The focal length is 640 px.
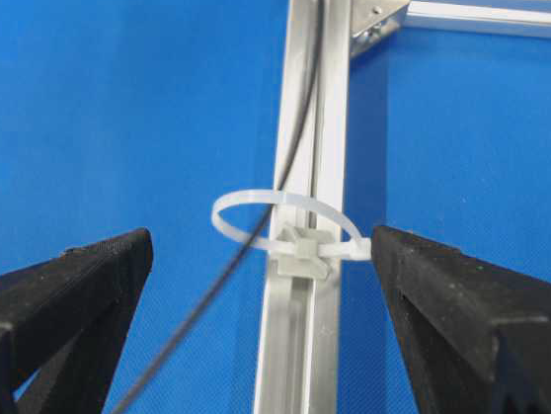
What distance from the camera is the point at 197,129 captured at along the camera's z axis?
0.31m

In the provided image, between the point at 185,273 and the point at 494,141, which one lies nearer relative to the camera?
the point at 185,273

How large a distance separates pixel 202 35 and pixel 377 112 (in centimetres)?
10.0

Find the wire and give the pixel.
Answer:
(298, 136)

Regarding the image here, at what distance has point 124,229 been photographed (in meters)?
0.28

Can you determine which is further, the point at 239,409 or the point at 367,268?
the point at 367,268

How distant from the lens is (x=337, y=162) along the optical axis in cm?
27.5

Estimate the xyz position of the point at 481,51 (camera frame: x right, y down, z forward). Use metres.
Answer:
(0.105, -0.079, 0.332)

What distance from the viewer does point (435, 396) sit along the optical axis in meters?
0.12

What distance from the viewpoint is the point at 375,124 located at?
1.018 feet

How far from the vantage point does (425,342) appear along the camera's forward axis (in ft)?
0.41

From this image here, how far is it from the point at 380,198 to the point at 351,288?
0.150 feet

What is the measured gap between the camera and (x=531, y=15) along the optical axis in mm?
323

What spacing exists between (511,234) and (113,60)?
0.688ft

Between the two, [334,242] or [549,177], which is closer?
[334,242]

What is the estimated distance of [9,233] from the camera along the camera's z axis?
0.920ft

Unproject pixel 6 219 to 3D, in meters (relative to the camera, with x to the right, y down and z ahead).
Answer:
(-0.120, 0.006, 0.284)

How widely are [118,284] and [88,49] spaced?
0.758 ft
